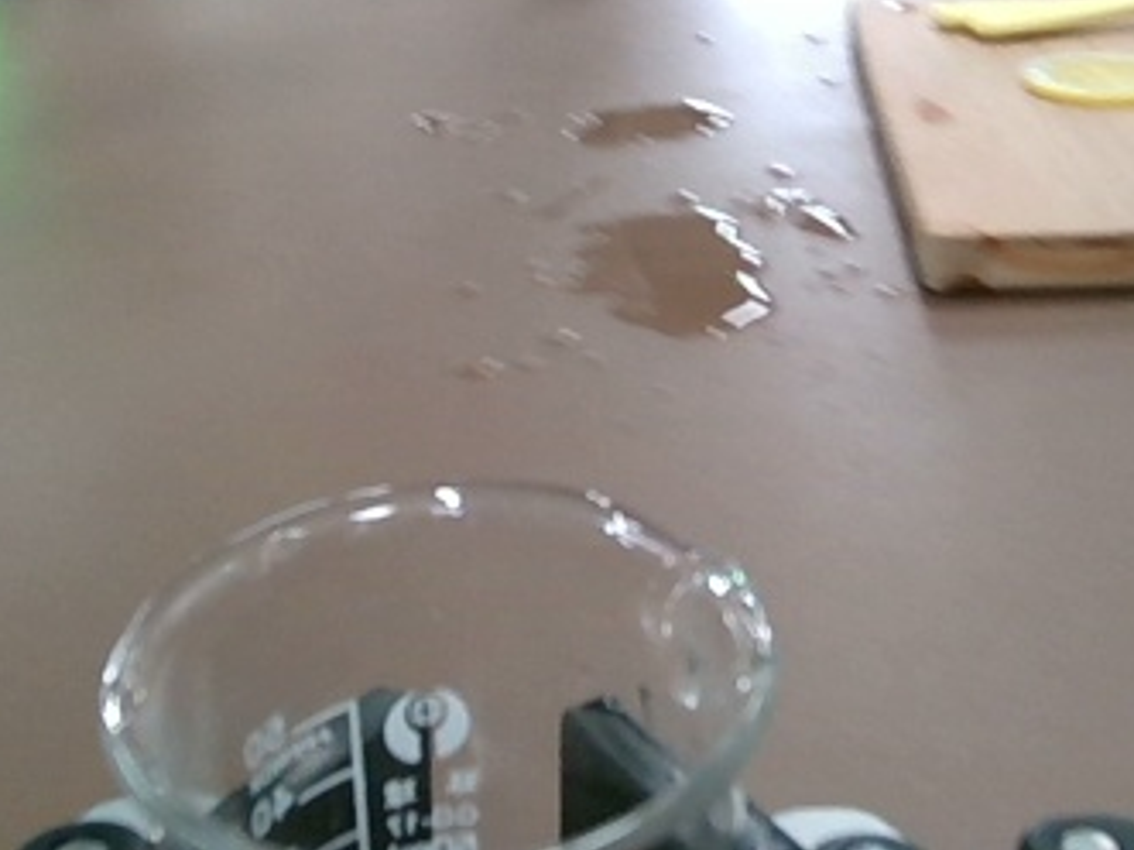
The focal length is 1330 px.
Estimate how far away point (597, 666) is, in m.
0.149
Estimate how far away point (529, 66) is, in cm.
65.2
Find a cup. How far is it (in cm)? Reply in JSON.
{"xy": [392, 714], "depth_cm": 14.6}
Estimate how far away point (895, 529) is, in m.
0.262
